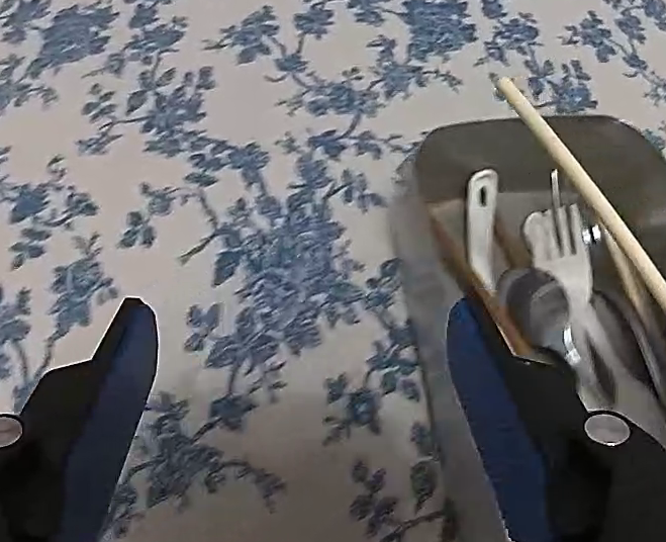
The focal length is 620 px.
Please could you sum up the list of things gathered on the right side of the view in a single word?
Utensils
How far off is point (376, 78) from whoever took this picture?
About 13.3 inches.
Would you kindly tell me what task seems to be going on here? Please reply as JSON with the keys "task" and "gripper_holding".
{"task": "possibly picking up or sorting utensils at a tray", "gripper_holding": null}
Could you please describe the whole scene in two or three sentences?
A gripper with two dark blue and black fingers is open above a white tablecloth with a blue floral pattern. On the right, a greyish tray holds a mix of utensils, including a white fork, spoons and thin wooden sticks. One long pale stick lies across the top of the tray.
